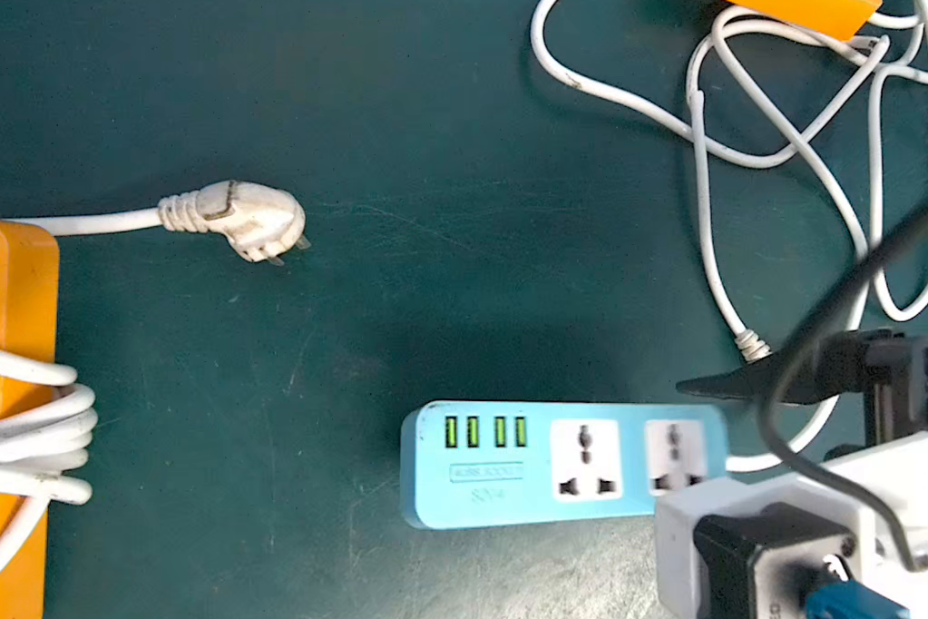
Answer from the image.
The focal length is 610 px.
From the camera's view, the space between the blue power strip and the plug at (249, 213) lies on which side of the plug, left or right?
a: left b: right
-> b
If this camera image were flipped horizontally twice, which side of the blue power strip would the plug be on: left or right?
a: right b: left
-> b
